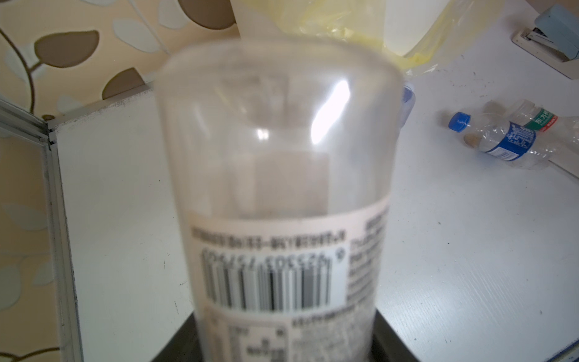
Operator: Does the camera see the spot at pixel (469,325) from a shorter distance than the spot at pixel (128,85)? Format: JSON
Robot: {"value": true}
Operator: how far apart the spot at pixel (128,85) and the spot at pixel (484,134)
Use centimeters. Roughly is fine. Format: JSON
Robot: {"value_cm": 70}
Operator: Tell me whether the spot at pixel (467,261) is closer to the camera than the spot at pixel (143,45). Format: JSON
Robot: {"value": true}
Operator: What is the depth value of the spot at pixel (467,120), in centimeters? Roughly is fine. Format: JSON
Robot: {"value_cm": 37}
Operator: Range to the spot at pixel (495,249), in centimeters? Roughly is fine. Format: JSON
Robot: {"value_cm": 35}
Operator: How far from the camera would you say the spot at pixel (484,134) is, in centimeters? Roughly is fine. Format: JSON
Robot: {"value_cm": 36}
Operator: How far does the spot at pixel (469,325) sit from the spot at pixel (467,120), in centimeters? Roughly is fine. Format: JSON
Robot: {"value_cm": 31}
